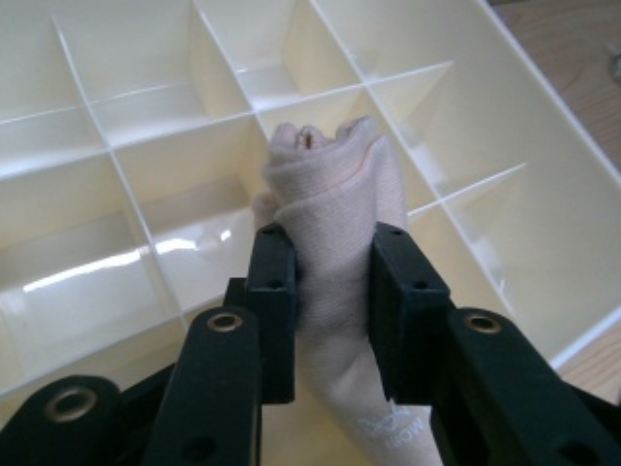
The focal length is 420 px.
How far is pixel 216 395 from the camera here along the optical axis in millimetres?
55

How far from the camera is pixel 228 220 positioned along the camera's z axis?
7.67 inches

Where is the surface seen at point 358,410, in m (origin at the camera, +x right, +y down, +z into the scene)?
(0.011, 0.041, 0.097)

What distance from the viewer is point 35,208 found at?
0.484 feet

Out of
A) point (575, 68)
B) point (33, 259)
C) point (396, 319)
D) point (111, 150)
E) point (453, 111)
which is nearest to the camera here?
point (396, 319)

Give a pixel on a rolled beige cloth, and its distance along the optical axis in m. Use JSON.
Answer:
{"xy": [332, 204], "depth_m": 0.092}

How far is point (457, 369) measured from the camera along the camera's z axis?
66 mm

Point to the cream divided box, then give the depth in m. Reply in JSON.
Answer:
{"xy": [20, 146], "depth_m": 0.177}

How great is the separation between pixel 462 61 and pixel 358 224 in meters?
0.156

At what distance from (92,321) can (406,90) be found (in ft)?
0.596

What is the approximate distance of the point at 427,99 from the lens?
0.770 feet

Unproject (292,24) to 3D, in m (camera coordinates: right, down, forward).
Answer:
(-0.010, -0.109, 0.219)

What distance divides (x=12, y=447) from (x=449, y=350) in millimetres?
63

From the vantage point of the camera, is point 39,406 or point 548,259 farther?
point 548,259

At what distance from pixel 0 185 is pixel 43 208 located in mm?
22

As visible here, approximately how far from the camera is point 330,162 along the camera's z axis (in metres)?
0.095

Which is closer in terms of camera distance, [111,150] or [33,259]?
[111,150]

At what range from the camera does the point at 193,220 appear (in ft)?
0.621

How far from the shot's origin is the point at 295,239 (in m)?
0.095
